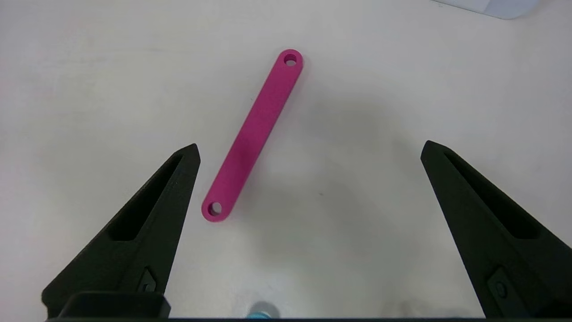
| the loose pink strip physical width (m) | 0.02 |
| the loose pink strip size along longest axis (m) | 0.13 |
